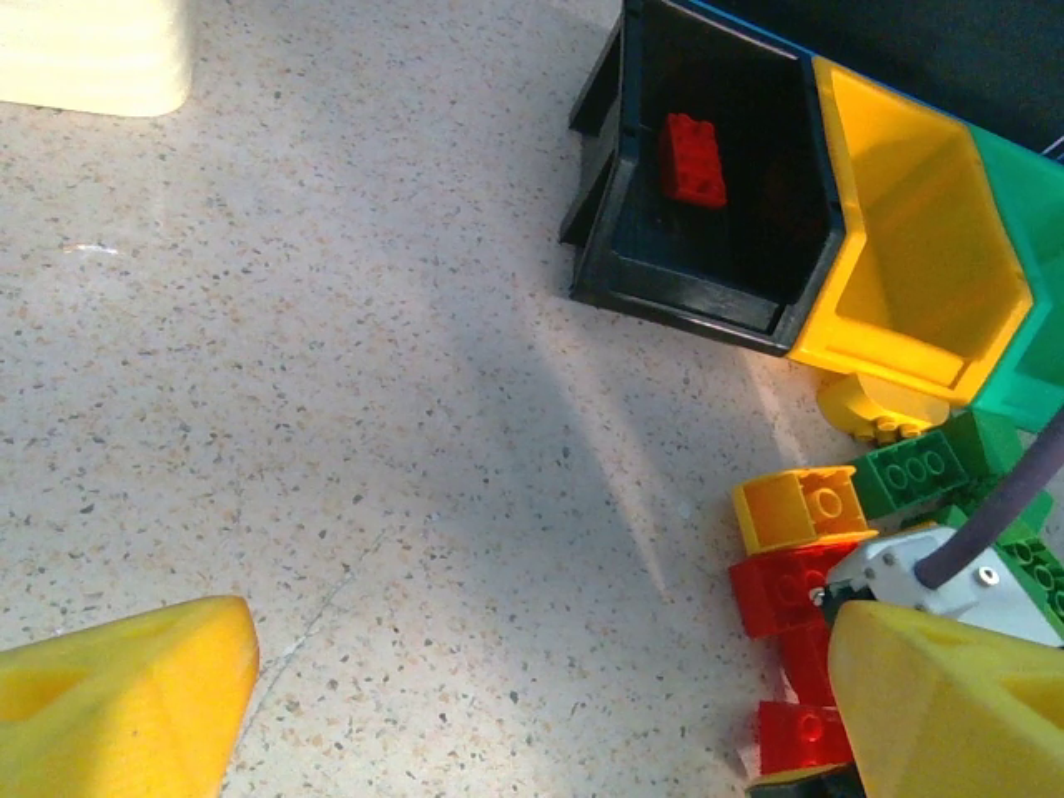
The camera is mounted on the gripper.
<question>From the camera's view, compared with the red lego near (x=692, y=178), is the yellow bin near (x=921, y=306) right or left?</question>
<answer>right</answer>
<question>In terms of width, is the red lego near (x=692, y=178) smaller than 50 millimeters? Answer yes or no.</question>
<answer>yes</answer>
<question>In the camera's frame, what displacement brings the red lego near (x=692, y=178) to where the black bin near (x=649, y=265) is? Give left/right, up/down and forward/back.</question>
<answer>left 39 millimeters, then down 66 millimeters, then back 75 millimeters</answer>
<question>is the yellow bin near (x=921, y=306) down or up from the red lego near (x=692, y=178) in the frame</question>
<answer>down</answer>
